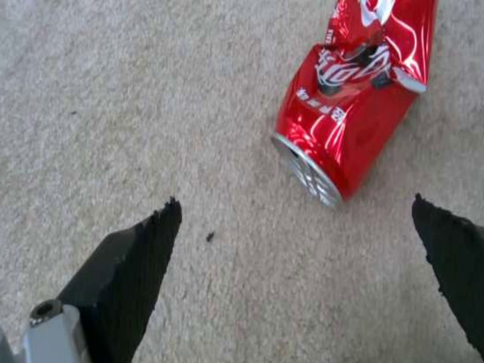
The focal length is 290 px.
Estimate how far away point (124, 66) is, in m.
0.241
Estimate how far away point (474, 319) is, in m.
0.091
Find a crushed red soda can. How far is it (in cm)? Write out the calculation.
Position in the image: (352, 124)
Opposite edges: (304, 58), (404, 116)
Span in pixels = √((404 - 304)² + (116 - 58)²) = 116 px
Physical span ≈ 6.1 cm
Depth = focal length · physical span / span in pixels = 290 · 6.1 / 116 = 15.2 cm
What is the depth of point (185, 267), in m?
0.181
